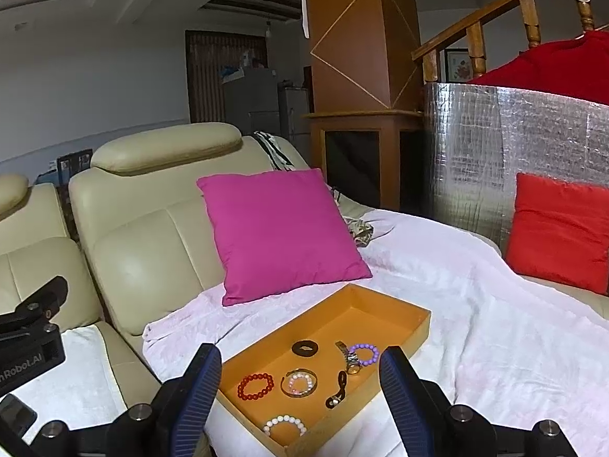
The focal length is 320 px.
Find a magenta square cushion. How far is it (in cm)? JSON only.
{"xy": [282, 235], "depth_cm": 81.9}
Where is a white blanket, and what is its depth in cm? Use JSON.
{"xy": [510, 348], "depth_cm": 51.1}
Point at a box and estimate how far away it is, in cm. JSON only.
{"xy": [354, 315], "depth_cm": 67.8}
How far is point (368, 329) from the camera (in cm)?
62.8
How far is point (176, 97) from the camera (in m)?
3.953
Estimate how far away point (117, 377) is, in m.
0.549
